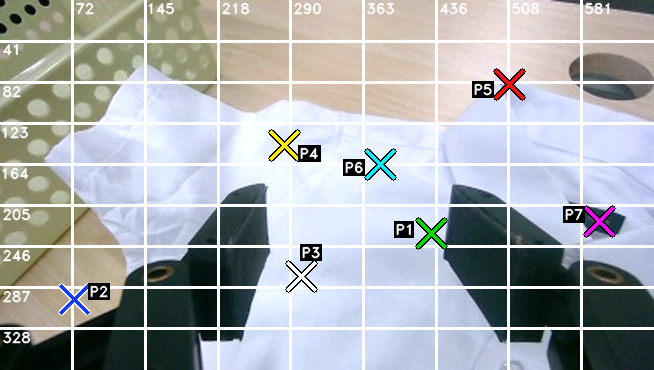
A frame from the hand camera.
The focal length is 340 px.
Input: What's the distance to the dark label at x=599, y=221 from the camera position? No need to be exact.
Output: 0.16 m
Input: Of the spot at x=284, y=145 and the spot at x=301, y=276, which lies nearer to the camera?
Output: the spot at x=301, y=276
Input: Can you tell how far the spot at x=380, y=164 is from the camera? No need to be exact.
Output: 0.21 m
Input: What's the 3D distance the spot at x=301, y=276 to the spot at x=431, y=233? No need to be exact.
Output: 0.07 m
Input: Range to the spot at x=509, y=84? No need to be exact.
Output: 0.19 m
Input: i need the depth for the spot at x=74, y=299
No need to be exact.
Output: 0.19 m
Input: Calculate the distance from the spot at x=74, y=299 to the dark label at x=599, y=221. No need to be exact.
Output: 0.28 m
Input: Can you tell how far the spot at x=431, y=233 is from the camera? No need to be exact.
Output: 0.18 m
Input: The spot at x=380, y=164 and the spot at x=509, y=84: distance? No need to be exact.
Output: 0.09 m
